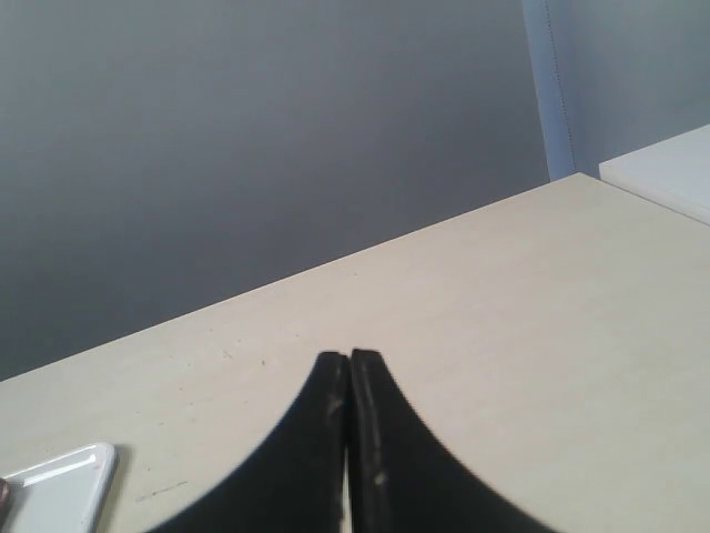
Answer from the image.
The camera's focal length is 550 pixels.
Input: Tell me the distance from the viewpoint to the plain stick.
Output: No plain stick visible.
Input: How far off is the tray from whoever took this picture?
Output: 474 millimetres.
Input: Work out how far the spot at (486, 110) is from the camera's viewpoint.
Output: 903 millimetres.
